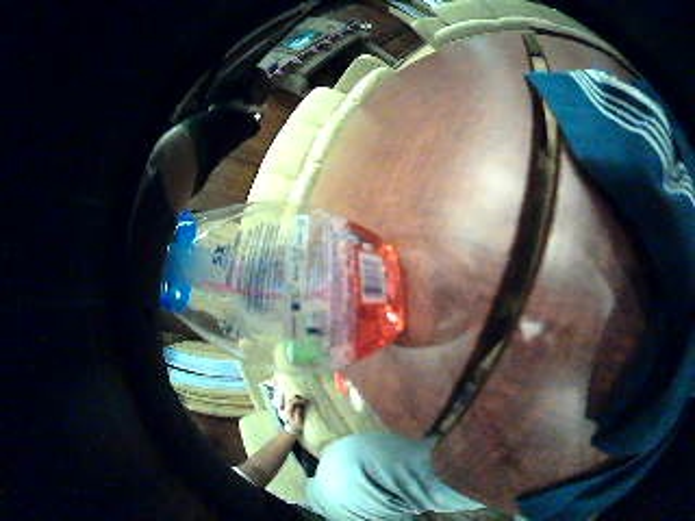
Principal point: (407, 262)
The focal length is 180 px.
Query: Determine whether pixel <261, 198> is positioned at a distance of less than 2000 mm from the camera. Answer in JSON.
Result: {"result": true}
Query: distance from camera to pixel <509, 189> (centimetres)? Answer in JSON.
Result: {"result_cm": 9}
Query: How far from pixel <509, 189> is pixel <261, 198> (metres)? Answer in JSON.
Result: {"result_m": 1.36}
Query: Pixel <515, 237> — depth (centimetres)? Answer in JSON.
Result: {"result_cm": 9}
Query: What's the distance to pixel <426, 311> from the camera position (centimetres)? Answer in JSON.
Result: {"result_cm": 12}
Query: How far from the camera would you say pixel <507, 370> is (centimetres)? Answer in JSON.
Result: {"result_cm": 8}
